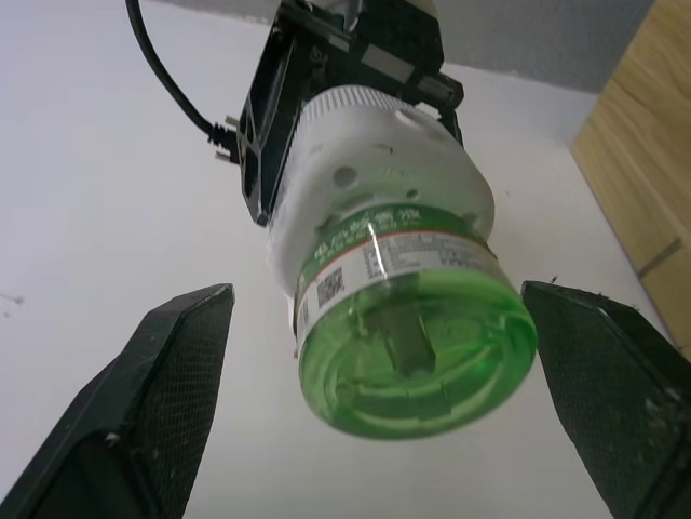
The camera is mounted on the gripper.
Question: How much further from the camera does point (x=351, y=74) appear to be than the green liquid bottle at pixel (x=417, y=346)? Answer in a sentence.
Answer: Relative to the camera, point (x=351, y=74) is deeper than the green liquid bottle at pixel (x=417, y=346) by 7.3 centimeters.

Question: Is the distance from the camera to point (x=166, y=407) smaller than the distance from the camera to point (x=435, y=164)? Return a boolean.
Answer: true

Question: Check if point (x=150, y=368) is closer to camera than point (x=482, y=321). Return a boolean.
Answer: true

